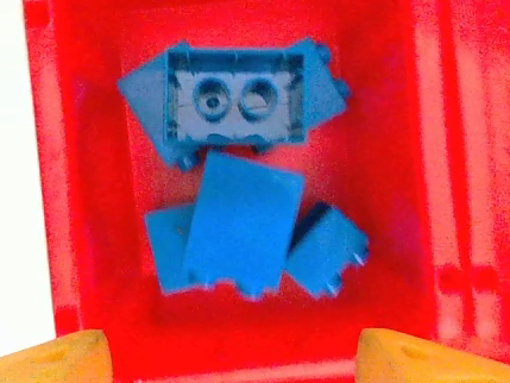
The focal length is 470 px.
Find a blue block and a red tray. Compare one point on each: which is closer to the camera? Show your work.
Blue block: at (328, 243), depth ≈ 17.7 cm
Red tray: at (455, 7), depth ≈ 13.1 cm
Depths: 13.1 < 17.7
Closer: red tray
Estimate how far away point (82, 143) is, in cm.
14.6
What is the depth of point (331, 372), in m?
0.169
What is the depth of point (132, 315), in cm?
18.6
